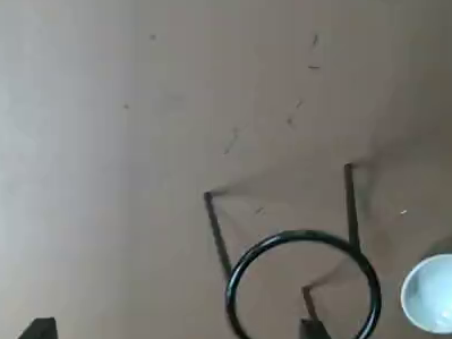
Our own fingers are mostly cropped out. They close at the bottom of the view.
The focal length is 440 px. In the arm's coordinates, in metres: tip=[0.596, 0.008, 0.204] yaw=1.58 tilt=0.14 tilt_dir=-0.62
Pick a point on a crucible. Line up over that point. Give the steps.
Crucible: at (446, 293)
Going straight down, the gripper lands at: (216, 185)
Offset right in the image ≈ 0.180 m
Offset up in the image ≈ -0.082 m
Image right, in the arm's axes = (cos(yaw), sin(yaw)) = (cos(1.58), sin(1.58)) = (-0.009, 1.000)
Image up, in the arm's axes = (-sin(yaw), cos(yaw)) = (-1.000, -0.009)
Move = offset right × image right + offset up × image up = 0.180 × (-0.009, 1.000) + (-0.082) × (-1.000, -0.009) = (0.080, 0.181) m
New position = tip + move = (0.596, 0.008) + (0.080, 0.181) = (0.676, 0.189) m
Distance to move = √(0.080² + 0.181²) = 0.198 m
Lined up before the move (within 0.02 m)? 0.198 ≥ 0.02, so no
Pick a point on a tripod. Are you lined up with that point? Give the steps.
Tripod: at (303, 295)
Going straight down, the gripper lands at: (216, 185)
Offset right in the image ≈ 0.072 m
Offset up in the image ≈ -0.095 m
Image right, in the arm's axes = (cos(yaw), sin(yaw)) = (cos(1.58), sin(1.58)) = (-0.009, 1.000)
Image up, in the arm's axes = (-sin(yaw), cos(yaw)) = (-1.000, -0.009)
Move = offset right × image right + offset up × image up = 0.072 × (-0.009, 1.000) + (-0.095) × (-1.000, -0.009) = (0.094, 0.073) m
New position = tip + move = (0.596, 0.008) + (0.094, 0.073) = (0.690, 0.081) m
Distance to move = √(0.094² + 0.073²) = 0.119 m
Lined up (within 0.02 m)? 0.119 ≥ 0.02, so no
